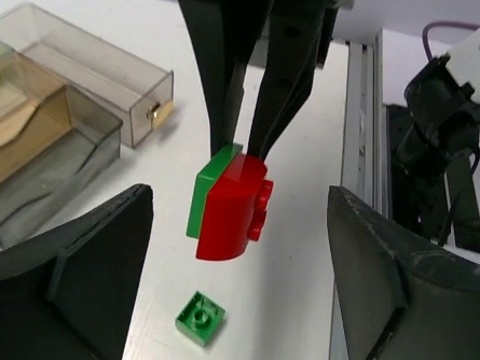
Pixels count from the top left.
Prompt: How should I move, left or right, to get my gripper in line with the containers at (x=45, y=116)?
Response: Looks like left.

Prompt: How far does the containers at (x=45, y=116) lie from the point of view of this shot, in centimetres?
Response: Looks like 44.4cm.

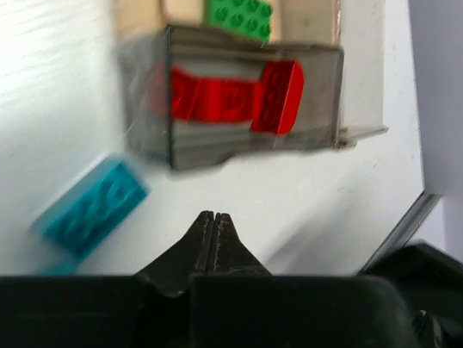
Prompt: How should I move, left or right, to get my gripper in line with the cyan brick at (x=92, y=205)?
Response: Looks like left.

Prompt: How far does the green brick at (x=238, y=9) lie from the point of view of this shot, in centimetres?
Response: Looks like 26.5cm.

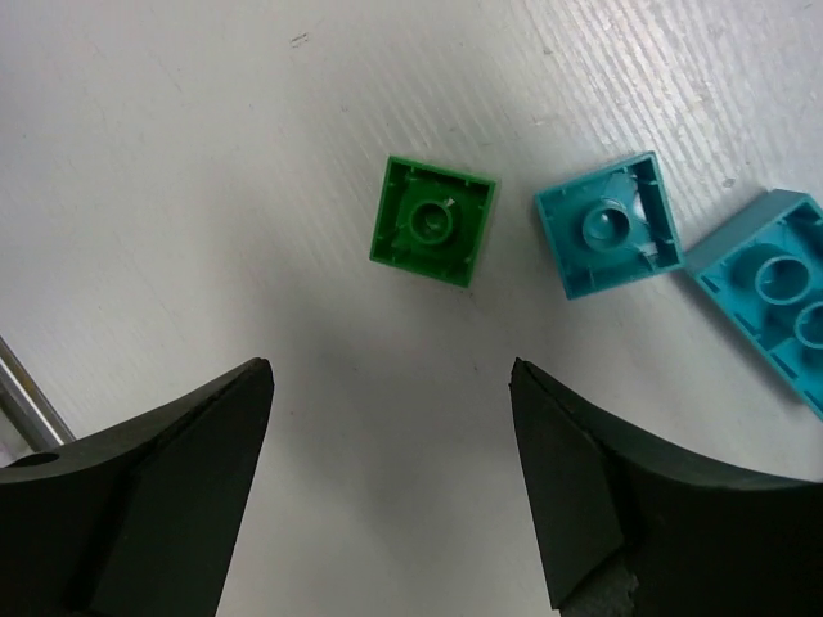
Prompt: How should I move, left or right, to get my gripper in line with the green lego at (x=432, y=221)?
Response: Looks like right.

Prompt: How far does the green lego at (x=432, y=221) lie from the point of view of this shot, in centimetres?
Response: Looks like 15.1cm.

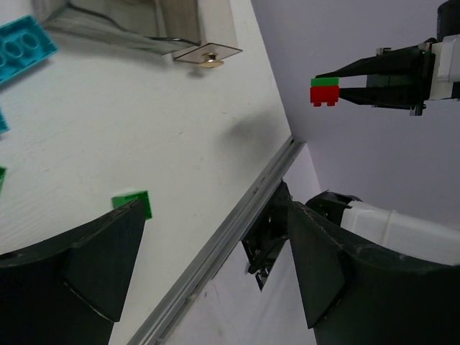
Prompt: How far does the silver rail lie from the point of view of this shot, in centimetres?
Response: Looks like 45.0cm.

